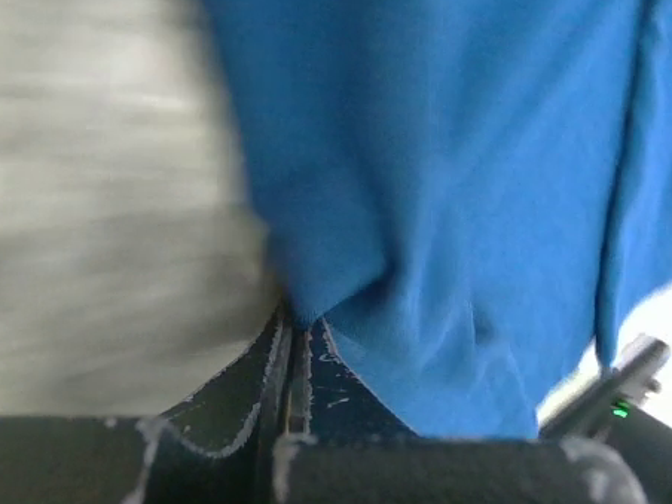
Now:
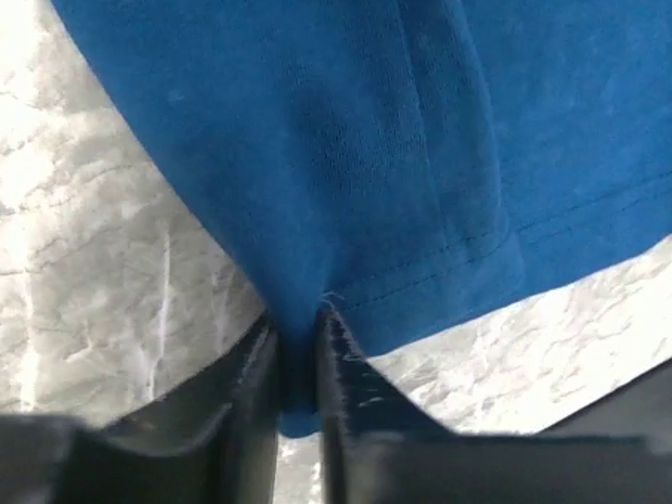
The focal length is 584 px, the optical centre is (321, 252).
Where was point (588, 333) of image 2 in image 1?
hidden
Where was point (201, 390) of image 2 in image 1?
on the gripper
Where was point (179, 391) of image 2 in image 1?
on the gripper
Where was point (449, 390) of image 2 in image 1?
out of view
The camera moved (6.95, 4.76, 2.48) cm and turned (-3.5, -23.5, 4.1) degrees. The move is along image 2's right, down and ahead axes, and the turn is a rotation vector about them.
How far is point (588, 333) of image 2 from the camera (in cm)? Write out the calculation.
Same point in image 1: hidden, so can't triangulate
Depth by eye ~ 20.5 cm
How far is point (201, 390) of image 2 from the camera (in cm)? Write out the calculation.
Same point in image 1: it moves with the camera, so can't triangulate
Depth by eye ~ 9.0 cm
